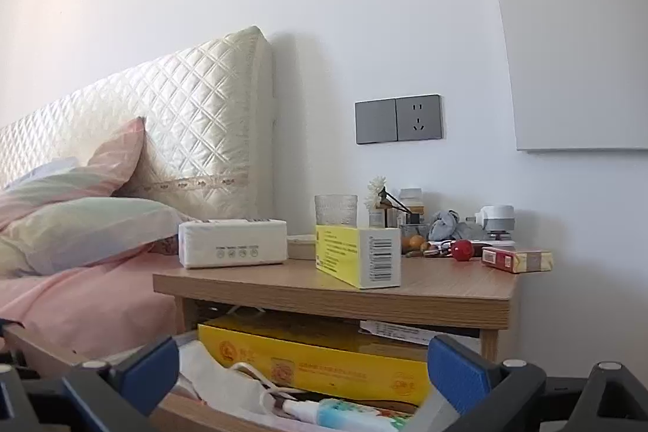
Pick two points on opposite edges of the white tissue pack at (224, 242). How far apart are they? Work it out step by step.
True size: about 14.0 cm
Edge pixels: (179, 245), (286, 240)
Size in the image = sqrt((286 - 179)^2 + (245 - 240)^2) = 107 px
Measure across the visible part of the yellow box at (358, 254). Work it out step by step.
True size: about 5.2 cm
Edge pixels: (358, 228), (358, 287)
Size in the image = 287 - 228 = 59 px
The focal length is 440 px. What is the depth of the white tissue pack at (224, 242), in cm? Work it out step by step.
Distance from the camera = focal length * true size / size in the image = 440 * 14.0 / 107 = 57.6 cm
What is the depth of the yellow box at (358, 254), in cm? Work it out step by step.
Distance from the camera = focal length * true size / size in the image = 440 * 5.2 / 59 = 38.8 cm
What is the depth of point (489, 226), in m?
0.684
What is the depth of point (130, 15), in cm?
117.5
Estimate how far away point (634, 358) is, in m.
0.607
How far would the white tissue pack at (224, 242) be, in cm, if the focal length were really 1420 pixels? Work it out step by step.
Distance from the camera = focal length * true size / size in the image = 1420 * 14.0 / 107 = 185.8 cm
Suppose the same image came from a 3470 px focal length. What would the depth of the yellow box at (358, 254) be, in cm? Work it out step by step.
Distance from the camera = focal length * true size / size in the image = 3470 * 5.2 / 59 = 305.8 cm
